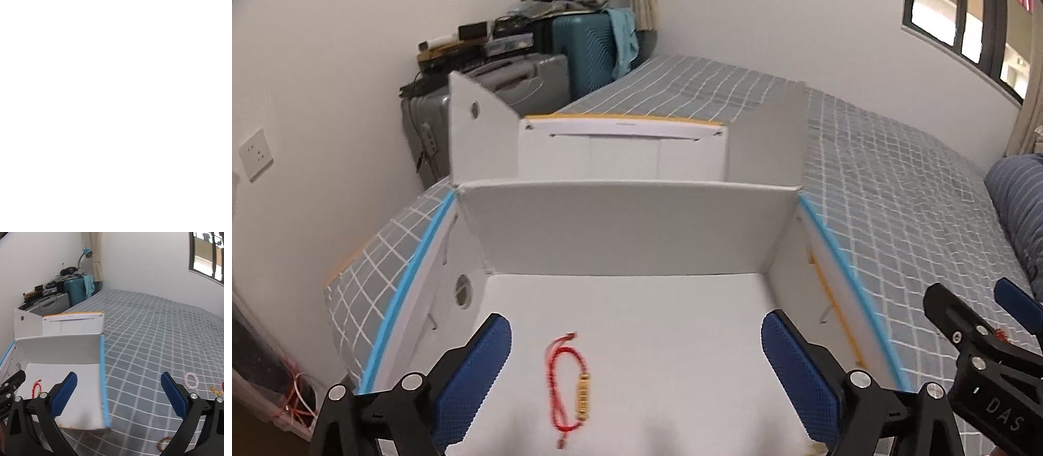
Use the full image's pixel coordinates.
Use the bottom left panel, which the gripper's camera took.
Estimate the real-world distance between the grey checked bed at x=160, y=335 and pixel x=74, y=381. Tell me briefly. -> Looks like 52.1cm.
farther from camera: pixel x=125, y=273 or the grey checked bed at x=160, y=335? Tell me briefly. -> Looks like pixel x=125, y=273.
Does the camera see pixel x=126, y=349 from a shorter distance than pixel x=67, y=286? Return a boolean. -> true
